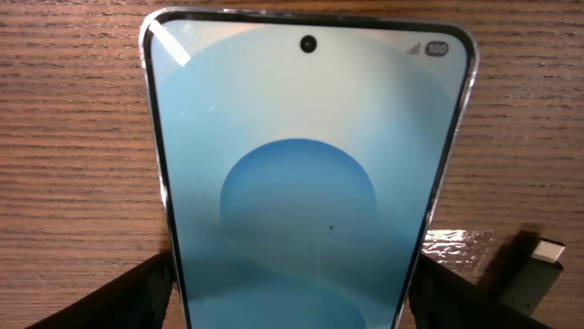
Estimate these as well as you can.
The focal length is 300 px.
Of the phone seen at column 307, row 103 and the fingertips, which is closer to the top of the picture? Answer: The phone seen at column 307, row 103.
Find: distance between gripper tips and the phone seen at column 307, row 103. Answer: Approx. 5.6 centimeters.
